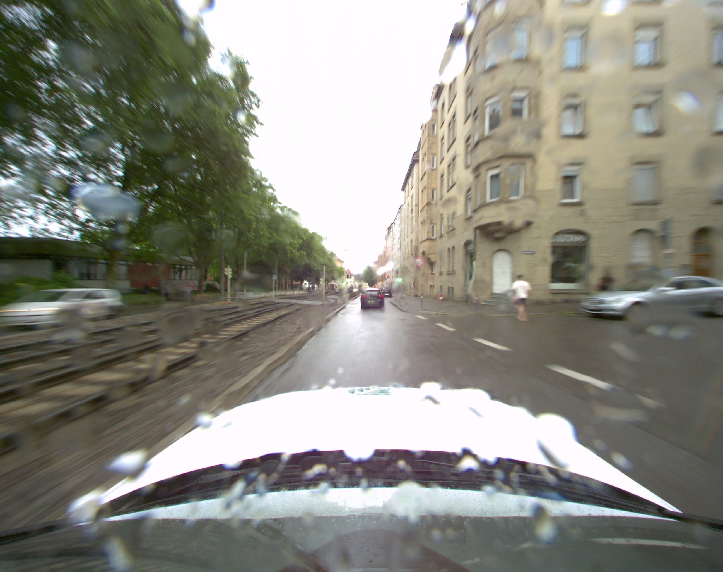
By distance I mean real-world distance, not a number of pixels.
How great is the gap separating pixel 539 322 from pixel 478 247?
7.34 metres

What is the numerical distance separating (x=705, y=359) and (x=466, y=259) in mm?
14307

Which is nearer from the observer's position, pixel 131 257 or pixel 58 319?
pixel 58 319

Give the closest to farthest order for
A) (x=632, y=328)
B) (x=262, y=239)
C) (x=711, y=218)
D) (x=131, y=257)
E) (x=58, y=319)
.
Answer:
(x=632, y=328), (x=58, y=319), (x=711, y=218), (x=131, y=257), (x=262, y=239)

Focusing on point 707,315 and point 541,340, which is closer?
point 541,340

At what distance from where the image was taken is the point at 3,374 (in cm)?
510

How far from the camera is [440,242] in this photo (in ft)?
81.7

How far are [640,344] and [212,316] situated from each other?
685 inches

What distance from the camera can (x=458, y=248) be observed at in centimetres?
1985

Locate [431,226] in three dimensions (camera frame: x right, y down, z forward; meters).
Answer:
(7.01, -6.05, 28.95)

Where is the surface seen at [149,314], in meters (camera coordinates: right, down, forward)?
(-10.88, 1.48, 13.58)

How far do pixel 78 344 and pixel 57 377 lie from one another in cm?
389

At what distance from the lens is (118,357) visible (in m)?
6.41

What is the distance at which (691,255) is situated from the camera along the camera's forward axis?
1359 centimetres

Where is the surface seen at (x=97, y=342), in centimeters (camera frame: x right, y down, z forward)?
(-812, 174, 816)

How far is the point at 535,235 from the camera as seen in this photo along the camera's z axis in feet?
45.7

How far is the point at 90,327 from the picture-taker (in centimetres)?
990

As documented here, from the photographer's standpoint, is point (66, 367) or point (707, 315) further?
point (707, 315)

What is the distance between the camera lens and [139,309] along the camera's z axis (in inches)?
742

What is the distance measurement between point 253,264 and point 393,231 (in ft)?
114

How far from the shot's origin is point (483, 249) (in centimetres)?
1544

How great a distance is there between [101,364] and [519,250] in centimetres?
1617

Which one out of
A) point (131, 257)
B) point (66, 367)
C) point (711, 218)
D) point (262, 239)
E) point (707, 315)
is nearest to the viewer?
point (66, 367)
